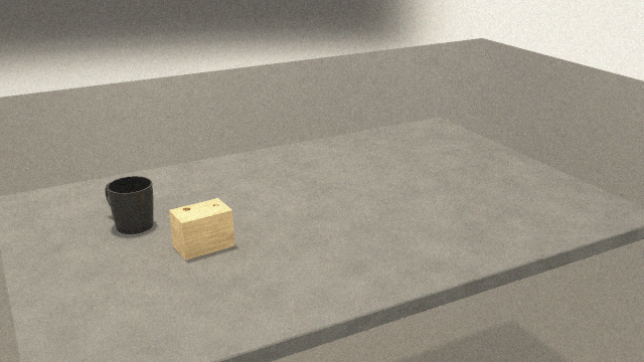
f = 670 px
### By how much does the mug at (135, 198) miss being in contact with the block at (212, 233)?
7.6 cm

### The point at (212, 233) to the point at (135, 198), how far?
15.9 cm

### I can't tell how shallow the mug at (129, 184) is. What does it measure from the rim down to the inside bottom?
7.6 cm

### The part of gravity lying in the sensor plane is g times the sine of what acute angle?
67°

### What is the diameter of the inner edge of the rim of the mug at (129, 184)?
7.4 cm

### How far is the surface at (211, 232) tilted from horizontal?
90°

